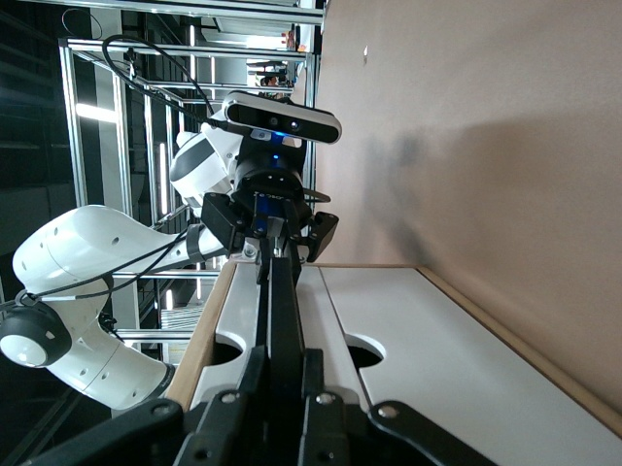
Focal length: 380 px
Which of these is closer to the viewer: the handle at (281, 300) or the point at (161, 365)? It looks like the handle at (281, 300) is nearer.
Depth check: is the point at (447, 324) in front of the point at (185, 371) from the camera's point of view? No
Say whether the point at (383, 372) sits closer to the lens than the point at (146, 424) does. No
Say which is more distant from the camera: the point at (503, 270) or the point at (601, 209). The point at (503, 270) is deeper.
